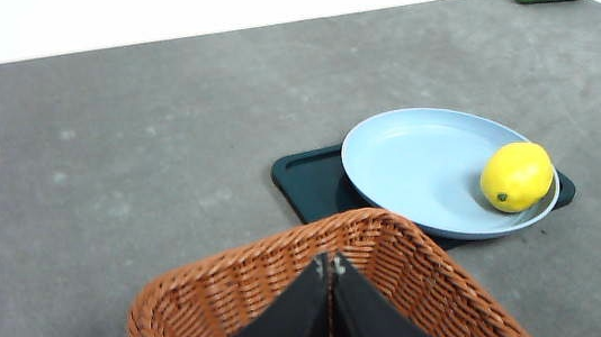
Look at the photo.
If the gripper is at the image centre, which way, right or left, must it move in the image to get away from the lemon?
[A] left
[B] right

A

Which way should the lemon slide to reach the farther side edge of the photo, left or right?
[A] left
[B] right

A

